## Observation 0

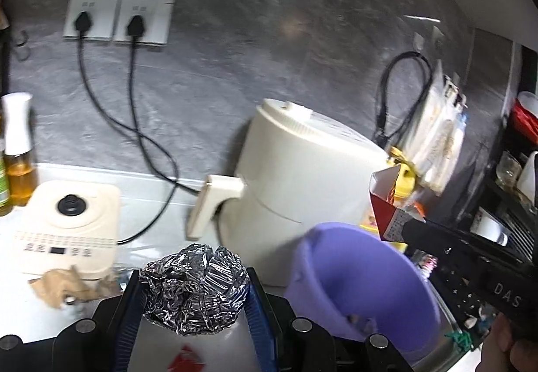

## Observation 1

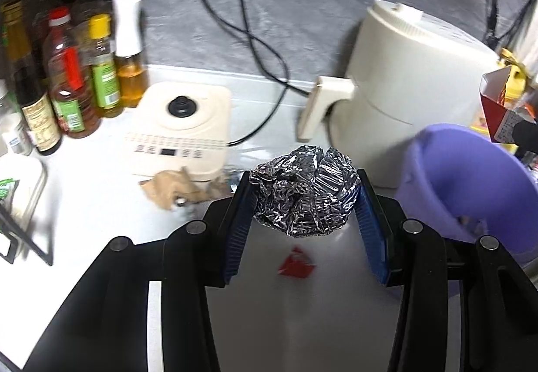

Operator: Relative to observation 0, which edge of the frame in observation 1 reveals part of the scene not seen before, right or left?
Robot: Left
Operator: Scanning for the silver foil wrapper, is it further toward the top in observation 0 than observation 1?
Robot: No
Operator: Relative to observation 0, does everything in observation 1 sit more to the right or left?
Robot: Right
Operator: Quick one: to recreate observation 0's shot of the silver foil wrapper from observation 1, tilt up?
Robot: Yes
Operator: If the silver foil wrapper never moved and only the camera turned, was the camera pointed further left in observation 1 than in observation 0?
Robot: Yes
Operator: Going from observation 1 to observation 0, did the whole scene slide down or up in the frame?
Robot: Down
